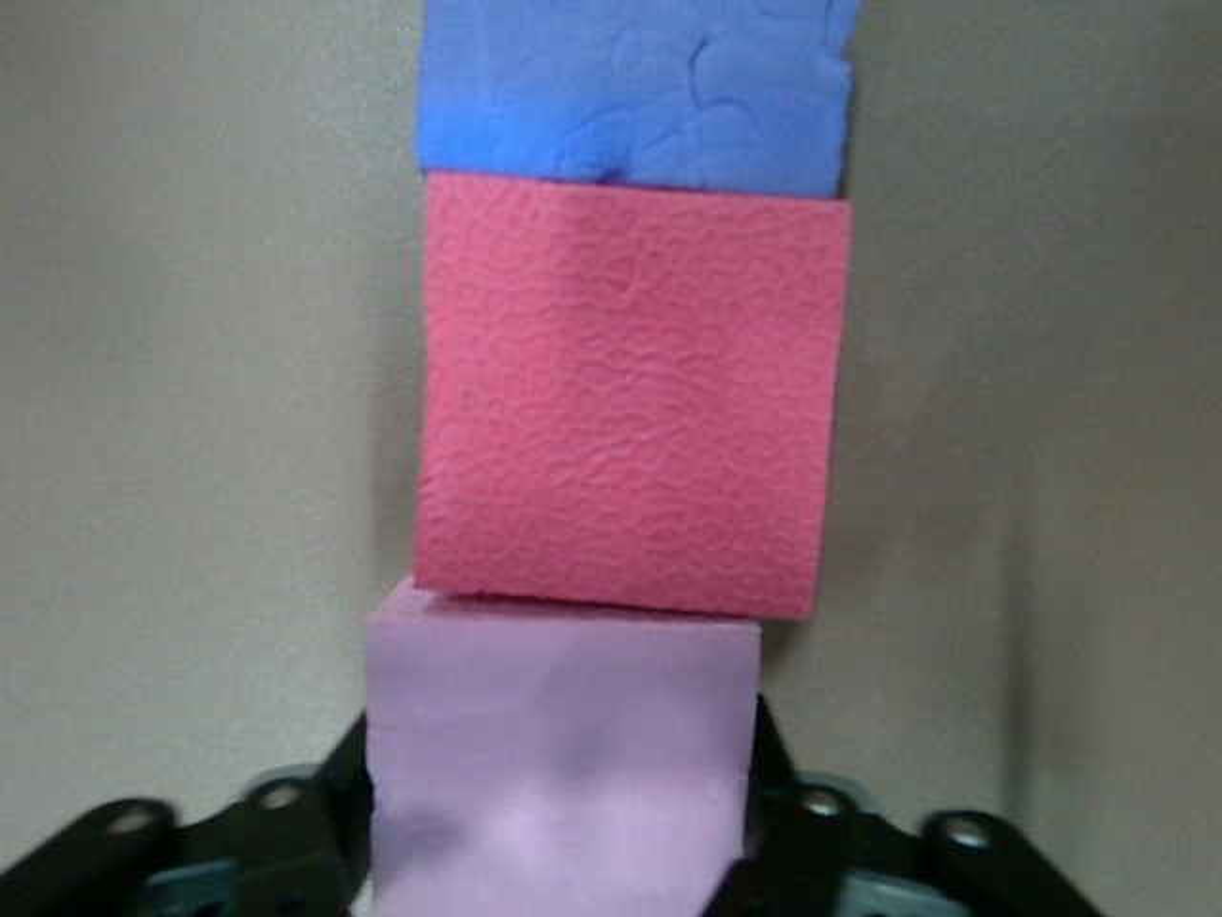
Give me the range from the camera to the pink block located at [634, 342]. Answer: around 4.1in
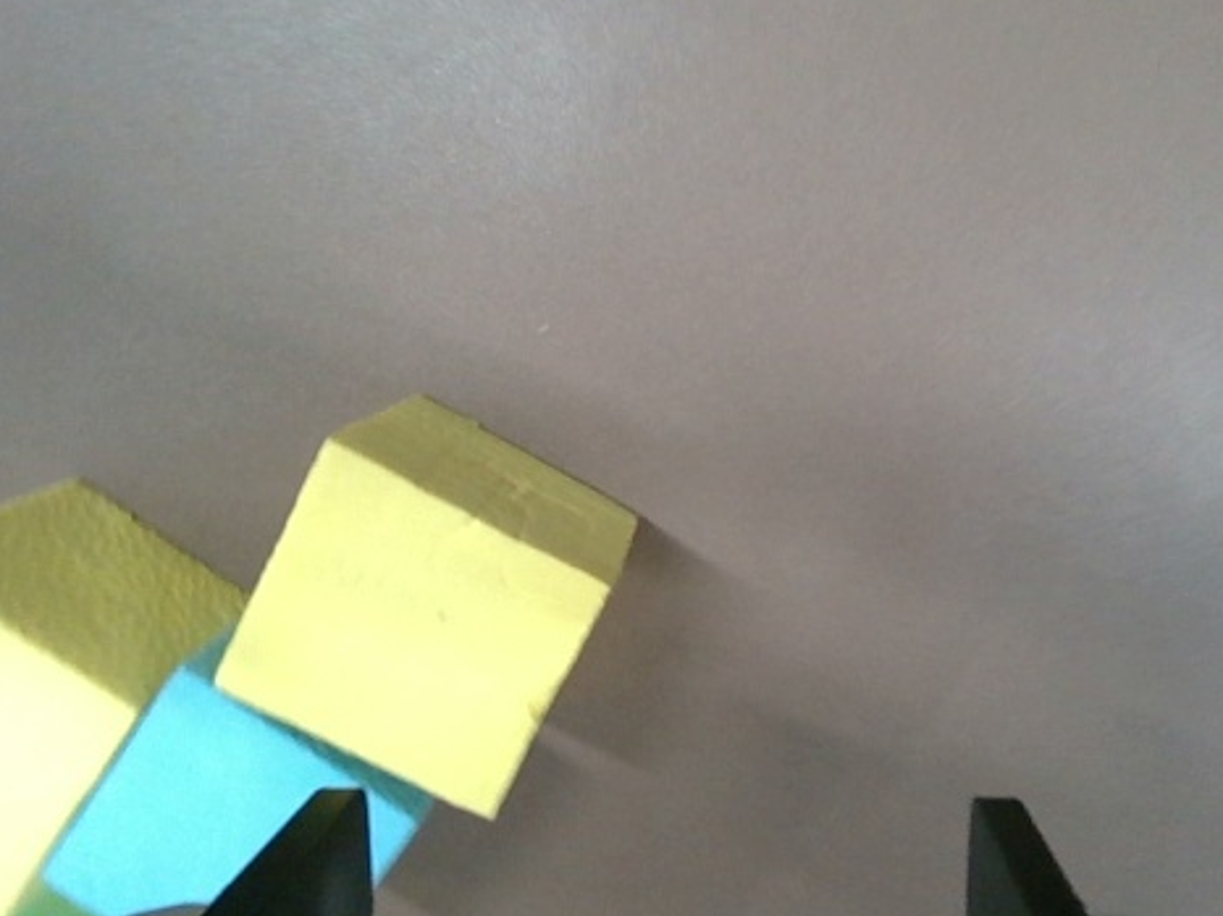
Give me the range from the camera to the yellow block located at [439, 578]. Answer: around 7.9in
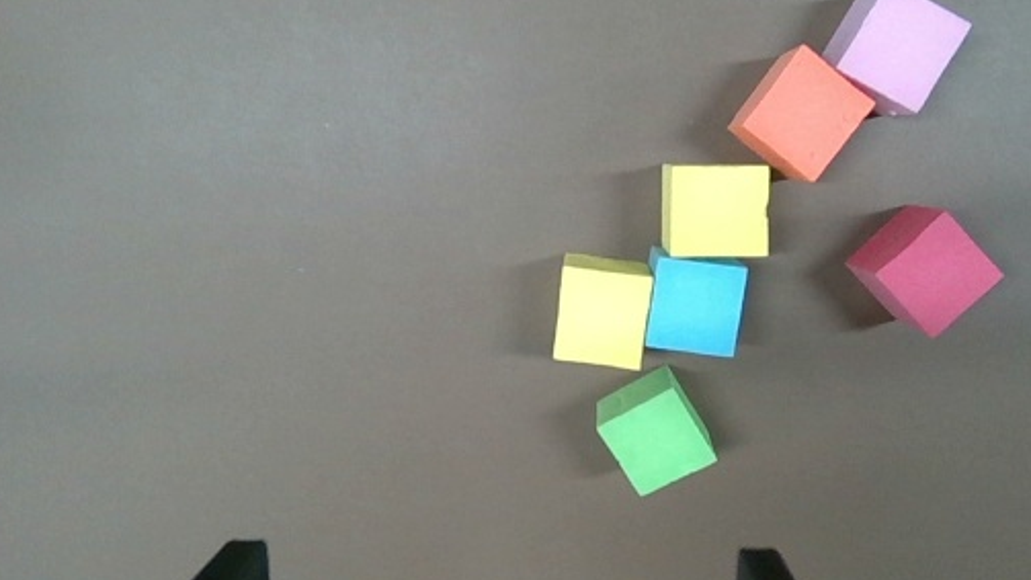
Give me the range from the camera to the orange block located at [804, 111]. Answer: around 19.7in
